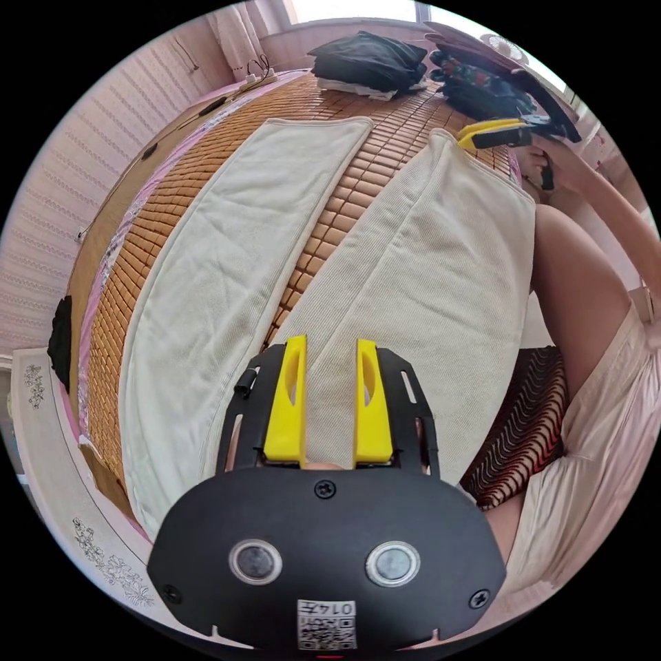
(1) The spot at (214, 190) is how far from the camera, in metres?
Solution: 0.264 metres
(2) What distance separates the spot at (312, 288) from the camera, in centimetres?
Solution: 20.9 centimetres
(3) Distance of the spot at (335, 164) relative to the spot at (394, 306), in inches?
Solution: 9.7 inches
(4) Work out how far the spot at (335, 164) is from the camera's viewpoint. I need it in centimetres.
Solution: 23.0 centimetres
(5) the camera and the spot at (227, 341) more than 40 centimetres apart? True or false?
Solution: False
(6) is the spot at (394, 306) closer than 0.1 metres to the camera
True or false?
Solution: False
